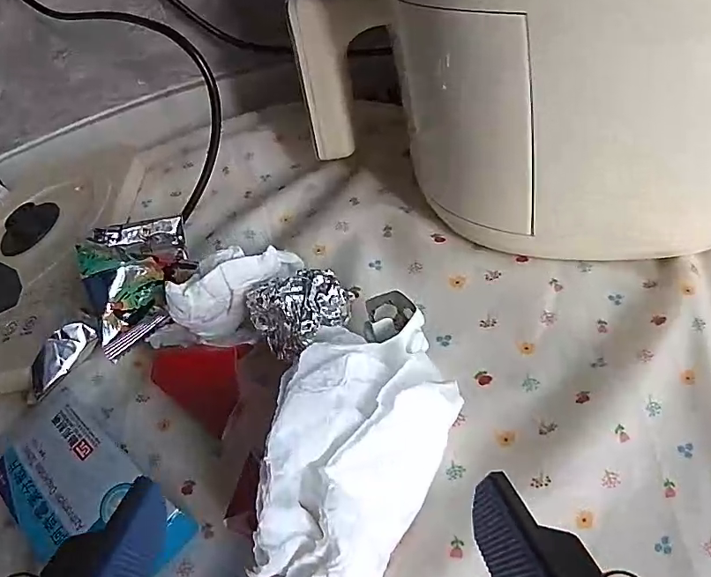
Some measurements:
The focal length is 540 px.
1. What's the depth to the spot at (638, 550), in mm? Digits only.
164
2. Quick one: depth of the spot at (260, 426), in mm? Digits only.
230
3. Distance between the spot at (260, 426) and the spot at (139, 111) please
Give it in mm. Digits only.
327
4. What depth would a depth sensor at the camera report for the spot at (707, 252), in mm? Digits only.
249
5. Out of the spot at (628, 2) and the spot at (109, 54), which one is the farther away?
spot at (109, 54)
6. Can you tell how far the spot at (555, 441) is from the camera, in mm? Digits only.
199
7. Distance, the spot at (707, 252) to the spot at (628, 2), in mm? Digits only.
152
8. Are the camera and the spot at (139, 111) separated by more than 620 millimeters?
No
